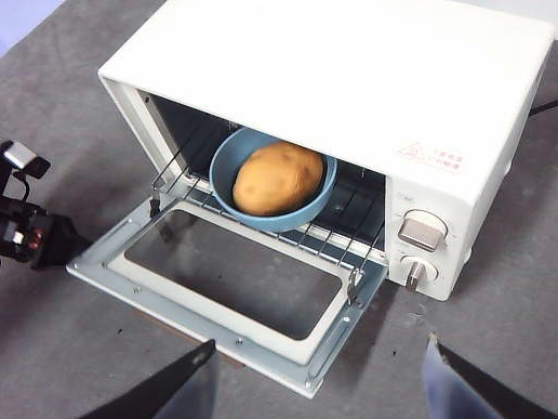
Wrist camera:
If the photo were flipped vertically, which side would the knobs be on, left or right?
Right
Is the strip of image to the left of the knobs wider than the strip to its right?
Yes
